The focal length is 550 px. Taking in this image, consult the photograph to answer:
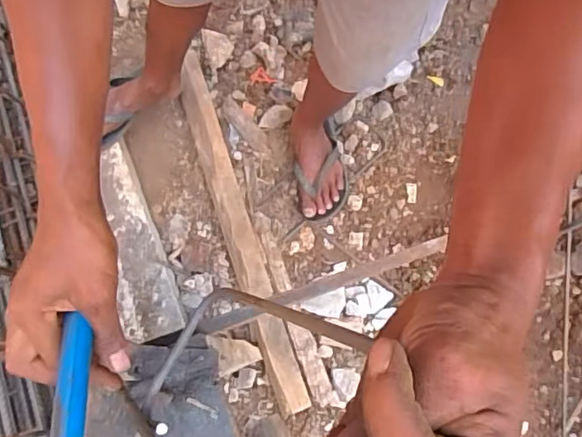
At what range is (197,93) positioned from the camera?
1.341m

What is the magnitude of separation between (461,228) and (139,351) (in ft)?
1.024

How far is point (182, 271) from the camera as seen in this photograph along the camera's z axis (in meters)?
1.289

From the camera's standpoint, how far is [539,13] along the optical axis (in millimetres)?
306

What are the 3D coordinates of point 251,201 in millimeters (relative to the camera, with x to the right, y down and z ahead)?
(-92, -40, 1292)

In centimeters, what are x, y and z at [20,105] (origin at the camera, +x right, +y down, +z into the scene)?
(-58.2, -24.3, 117.9)

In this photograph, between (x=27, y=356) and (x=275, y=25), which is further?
(x=275, y=25)

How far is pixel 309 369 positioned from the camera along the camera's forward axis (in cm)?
118.8

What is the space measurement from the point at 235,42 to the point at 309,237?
53.3 cm

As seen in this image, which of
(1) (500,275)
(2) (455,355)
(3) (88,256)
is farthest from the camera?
(3) (88,256)

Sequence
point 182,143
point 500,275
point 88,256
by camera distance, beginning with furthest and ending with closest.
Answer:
point 182,143 → point 88,256 → point 500,275

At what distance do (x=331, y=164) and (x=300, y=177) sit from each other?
0.268 ft

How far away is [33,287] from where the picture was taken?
405mm

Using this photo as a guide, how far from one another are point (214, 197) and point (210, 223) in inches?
2.91

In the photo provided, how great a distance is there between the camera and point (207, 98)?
1.348m

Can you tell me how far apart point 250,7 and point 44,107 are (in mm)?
1124

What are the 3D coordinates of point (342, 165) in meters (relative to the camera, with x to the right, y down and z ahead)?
(0.121, -0.123, 1.287)

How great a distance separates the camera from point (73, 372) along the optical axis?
39.7 cm

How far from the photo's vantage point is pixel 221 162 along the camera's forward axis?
129.7 centimetres

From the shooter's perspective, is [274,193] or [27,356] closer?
[27,356]

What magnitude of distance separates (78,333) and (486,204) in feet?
1.004

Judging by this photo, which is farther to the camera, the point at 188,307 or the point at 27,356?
the point at 188,307

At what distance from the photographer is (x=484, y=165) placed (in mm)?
302
